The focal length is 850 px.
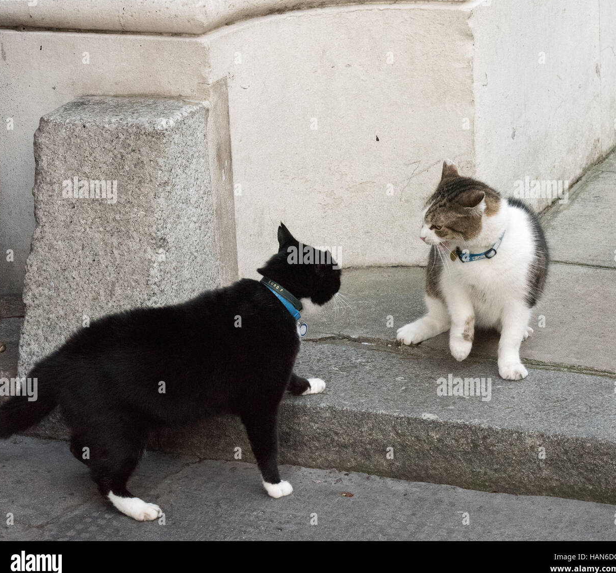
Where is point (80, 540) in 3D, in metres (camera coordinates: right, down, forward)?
(-0.82, 0.91, 3.07)

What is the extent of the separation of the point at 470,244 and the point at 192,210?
120 cm

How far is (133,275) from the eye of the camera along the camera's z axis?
3.58 m

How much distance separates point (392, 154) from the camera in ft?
14.7

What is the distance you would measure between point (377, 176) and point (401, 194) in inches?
6.4

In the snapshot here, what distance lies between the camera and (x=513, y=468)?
10.4ft

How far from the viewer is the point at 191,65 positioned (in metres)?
3.67

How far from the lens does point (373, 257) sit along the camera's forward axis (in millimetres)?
4723

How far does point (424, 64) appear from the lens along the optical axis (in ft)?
14.1

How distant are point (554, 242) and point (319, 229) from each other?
4.45 ft

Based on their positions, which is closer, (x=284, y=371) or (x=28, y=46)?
(x=284, y=371)

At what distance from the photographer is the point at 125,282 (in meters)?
3.59

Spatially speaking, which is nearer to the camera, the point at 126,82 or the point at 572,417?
the point at 572,417

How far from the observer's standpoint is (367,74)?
4.36 m

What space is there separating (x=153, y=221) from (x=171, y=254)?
17 cm

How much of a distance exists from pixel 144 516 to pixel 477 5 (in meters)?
2.83

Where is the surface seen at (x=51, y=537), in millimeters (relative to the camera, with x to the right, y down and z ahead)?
(-923, 903, 3085)

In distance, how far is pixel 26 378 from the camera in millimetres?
3253

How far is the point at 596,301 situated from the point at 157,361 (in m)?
2.20

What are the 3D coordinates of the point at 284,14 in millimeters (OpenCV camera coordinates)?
(-114, -1315, 4108)

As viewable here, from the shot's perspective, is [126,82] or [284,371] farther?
[126,82]
